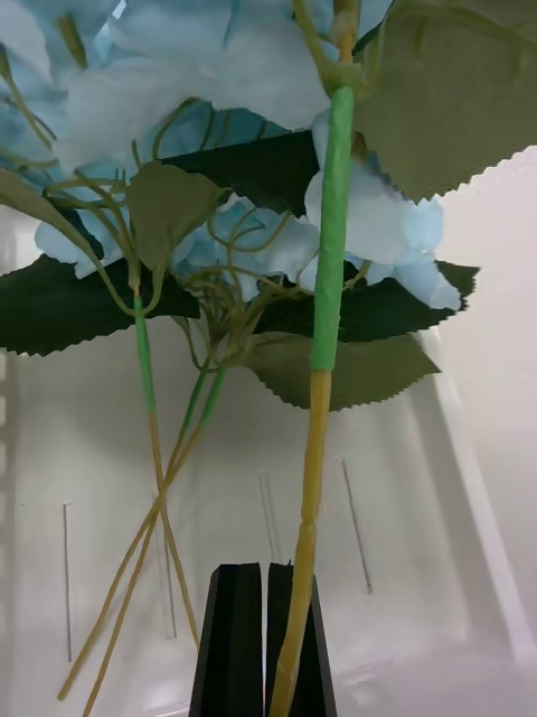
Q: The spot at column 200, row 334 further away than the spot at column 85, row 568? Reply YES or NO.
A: YES
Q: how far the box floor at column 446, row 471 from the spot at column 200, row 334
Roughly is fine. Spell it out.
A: Seventeen centimetres
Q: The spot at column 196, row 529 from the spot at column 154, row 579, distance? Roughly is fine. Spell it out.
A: Three centimetres
